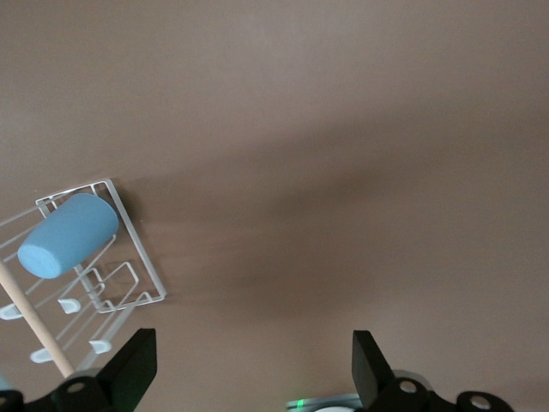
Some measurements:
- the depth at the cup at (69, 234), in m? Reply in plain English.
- The depth of the cup at (69, 234) is 0.413 meters.
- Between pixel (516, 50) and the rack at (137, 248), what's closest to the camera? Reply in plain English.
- In this photo, of pixel (516, 50) and the rack at (137, 248), the one closer to the camera is pixel (516, 50).
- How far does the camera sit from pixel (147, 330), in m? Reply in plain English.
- The image puts pixel (147, 330) at a depth of 0.151 meters.
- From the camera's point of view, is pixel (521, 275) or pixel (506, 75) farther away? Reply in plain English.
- Out of pixel (506, 75) and pixel (521, 275), the one further from the camera is pixel (521, 275).
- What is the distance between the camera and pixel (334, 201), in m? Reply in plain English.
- The distance between the lens and pixel (334, 201) is 0.500 meters.
